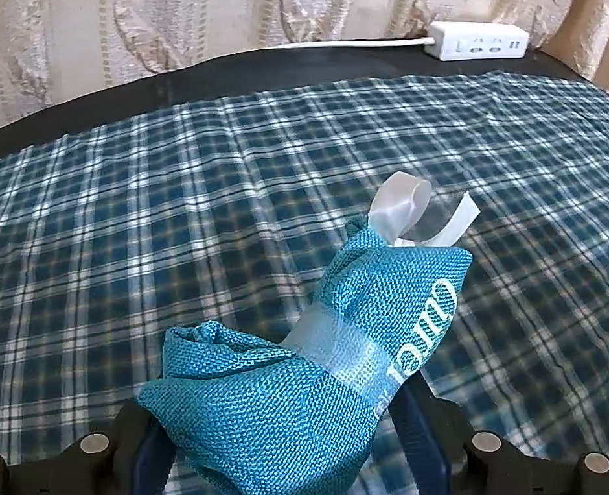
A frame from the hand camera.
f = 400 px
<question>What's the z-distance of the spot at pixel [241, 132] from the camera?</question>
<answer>Estimated at 0.297 metres.</answer>
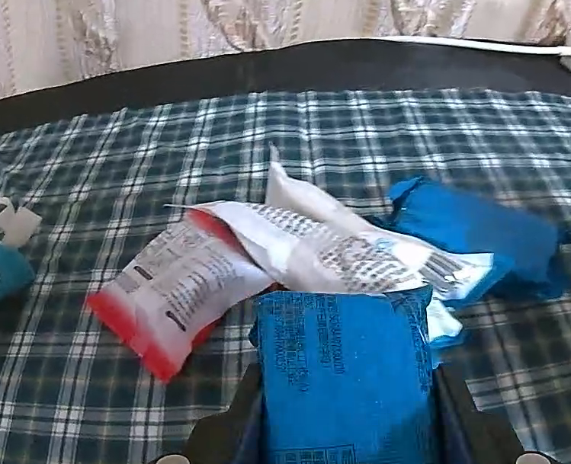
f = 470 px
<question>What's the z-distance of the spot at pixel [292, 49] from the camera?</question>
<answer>Estimated at 0.406 metres.</answer>
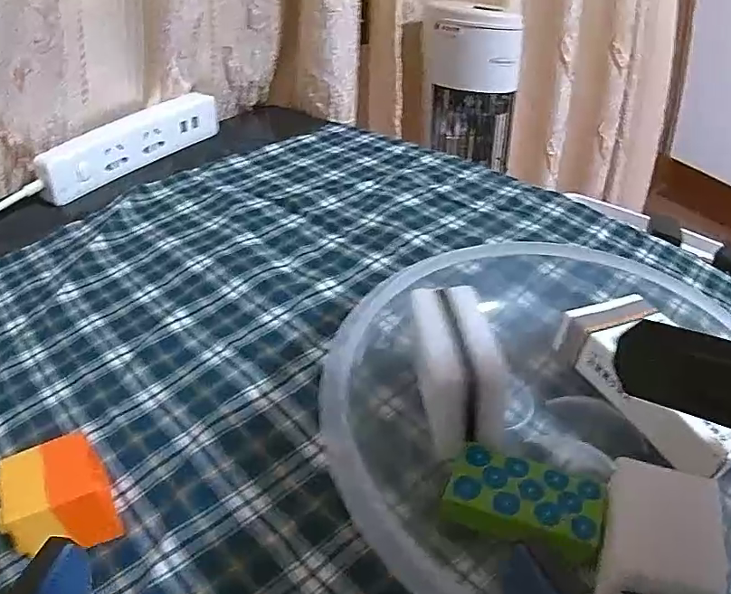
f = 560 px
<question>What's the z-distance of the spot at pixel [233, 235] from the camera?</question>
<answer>Estimated at 0.355 metres.</answer>
